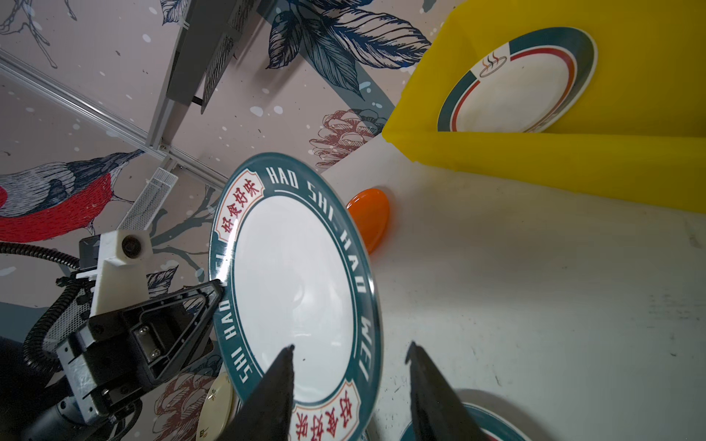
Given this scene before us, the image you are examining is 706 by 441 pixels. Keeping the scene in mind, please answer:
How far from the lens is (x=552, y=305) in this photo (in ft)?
0.786

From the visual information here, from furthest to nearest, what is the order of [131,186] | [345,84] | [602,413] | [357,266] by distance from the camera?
[131,186], [345,84], [602,413], [357,266]

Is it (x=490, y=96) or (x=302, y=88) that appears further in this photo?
(x=302, y=88)

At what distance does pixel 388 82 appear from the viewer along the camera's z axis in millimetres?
538

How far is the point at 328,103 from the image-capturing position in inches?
23.64

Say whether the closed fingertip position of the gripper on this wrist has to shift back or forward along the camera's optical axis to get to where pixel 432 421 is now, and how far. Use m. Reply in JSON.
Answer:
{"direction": "back", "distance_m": 0.026}

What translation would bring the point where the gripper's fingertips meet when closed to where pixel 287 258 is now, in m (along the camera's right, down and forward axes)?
(-0.044, -0.025, 0.072)

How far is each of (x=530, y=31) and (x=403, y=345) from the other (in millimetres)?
465

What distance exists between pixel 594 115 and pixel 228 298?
0.420m

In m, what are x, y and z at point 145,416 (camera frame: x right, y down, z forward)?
(-0.514, 0.465, 0.620)

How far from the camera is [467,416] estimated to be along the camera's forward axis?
6.3cm

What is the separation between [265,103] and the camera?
2.056 feet

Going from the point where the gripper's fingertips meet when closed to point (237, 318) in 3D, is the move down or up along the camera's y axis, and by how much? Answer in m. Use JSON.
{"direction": "down", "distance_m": 0.029}

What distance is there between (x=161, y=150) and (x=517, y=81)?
92.8 cm

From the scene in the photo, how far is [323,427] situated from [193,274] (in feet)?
2.605

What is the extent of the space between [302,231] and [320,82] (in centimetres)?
50.8

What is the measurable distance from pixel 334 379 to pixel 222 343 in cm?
12.1

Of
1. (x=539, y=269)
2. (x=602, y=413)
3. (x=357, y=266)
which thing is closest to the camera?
(x=357, y=266)

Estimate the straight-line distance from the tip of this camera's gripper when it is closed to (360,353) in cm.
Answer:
3.0

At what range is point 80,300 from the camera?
0.230 meters

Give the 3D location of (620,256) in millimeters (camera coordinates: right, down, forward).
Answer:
(240, 32, 221)

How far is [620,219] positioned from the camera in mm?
230

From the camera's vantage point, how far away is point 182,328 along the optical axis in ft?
0.747

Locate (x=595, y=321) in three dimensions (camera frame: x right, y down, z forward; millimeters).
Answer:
(212, 84, 214)

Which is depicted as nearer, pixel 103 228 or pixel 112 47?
pixel 112 47

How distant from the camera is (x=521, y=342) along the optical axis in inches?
9.61

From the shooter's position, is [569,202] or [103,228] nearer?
[569,202]
